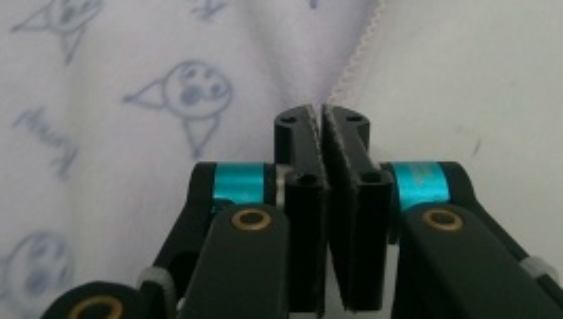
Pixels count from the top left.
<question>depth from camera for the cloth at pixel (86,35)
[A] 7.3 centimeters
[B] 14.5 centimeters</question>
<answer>[B] 14.5 centimeters</answer>
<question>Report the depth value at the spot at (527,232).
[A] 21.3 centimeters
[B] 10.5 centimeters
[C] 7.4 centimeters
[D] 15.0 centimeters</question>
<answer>[B] 10.5 centimeters</answer>
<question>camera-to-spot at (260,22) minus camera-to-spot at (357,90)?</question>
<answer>2.1 centimeters</answer>
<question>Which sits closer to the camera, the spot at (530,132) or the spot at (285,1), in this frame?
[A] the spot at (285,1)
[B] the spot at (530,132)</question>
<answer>[B] the spot at (530,132)</answer>
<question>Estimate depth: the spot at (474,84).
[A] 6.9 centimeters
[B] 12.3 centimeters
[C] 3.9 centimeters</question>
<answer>[B] 12.3 centimeters</answer>
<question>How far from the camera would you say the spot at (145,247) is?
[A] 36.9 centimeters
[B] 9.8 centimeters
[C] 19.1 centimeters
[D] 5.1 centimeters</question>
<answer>[B] 9.8 centimeters</answer>
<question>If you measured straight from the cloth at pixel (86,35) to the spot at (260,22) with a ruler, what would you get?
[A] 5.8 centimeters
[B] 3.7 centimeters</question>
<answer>[A] 5.8 centimeters</answer>
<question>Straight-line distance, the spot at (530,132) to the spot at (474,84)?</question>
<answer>1.8 centimeters</answer>
